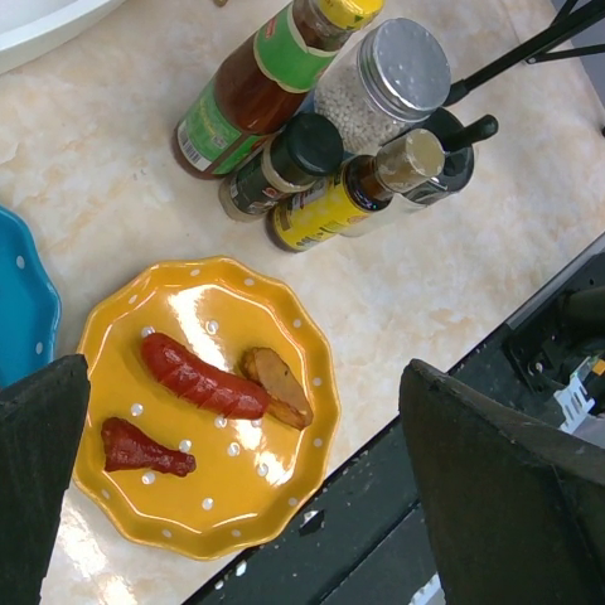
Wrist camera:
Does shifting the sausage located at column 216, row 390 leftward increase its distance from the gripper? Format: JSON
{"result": true}
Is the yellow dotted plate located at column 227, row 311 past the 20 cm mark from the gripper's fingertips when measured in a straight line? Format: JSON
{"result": true}
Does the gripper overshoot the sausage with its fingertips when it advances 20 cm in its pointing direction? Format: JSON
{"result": true}
